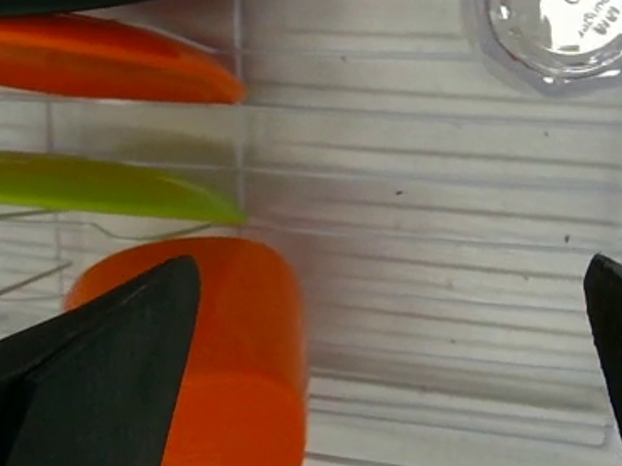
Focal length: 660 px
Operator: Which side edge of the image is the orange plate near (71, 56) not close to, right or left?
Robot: right
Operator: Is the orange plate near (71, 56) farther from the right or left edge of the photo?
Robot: right
